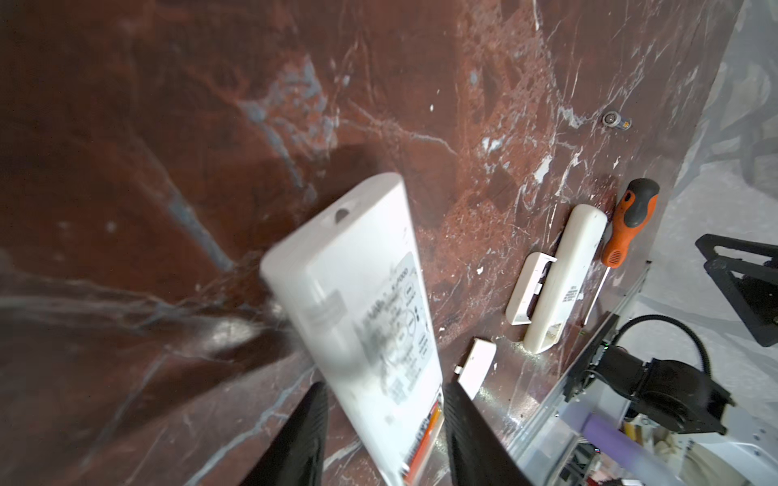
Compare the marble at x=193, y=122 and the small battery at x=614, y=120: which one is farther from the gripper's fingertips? The small battery.
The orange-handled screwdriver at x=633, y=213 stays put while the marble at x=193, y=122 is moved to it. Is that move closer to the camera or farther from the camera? Farther.
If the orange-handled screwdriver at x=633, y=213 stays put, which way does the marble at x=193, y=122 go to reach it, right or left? Right.
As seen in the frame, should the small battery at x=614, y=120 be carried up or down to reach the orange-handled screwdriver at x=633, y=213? Down.
